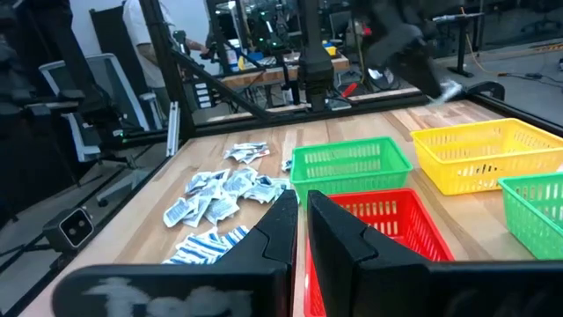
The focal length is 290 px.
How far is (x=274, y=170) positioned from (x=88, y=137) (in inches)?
73.47

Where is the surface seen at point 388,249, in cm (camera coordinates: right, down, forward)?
(2.4, 2.0, 6.3)

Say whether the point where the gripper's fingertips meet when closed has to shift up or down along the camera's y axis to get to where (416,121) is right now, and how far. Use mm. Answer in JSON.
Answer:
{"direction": "up", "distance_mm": 96}

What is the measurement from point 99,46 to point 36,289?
388.7 cm

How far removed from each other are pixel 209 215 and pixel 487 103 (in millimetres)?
624

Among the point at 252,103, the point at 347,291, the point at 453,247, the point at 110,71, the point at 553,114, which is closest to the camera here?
the point at 347,291

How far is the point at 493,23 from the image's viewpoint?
13.395ft

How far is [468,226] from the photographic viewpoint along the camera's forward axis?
31.7 cm

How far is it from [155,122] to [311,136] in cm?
171.9

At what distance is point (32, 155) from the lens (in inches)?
91.38

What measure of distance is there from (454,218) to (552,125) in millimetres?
300

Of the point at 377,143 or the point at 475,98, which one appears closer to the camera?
the point at 377,143

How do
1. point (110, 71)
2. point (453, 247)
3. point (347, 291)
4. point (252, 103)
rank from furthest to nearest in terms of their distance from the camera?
1. point (110, 71)
2. point (252, 103)
3. point (453, 247)
4. point (347, 291)

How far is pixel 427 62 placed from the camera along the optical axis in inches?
14.19

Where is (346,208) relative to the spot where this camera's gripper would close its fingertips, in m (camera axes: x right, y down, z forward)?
(0.062, 0.037, 0.206)

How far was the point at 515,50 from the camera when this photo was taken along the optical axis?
4.08 m

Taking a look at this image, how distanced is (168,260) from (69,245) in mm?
154

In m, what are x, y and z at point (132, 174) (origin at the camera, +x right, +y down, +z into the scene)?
(-1.308, 0.153, 2.523)

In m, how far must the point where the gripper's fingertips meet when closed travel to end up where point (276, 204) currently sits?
0.02

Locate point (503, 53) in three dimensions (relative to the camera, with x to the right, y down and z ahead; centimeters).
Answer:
(325.3, -151.4, 411.5)

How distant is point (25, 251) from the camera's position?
71.03 inches

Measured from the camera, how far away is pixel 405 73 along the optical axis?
0.38m

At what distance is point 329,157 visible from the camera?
45.3 cm

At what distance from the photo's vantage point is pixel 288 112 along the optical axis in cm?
78.9

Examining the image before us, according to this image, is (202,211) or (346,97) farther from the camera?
(346,97)

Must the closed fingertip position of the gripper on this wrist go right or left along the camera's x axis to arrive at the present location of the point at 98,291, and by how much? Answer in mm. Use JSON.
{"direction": "left", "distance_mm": 32}

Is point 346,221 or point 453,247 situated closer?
point 346,221
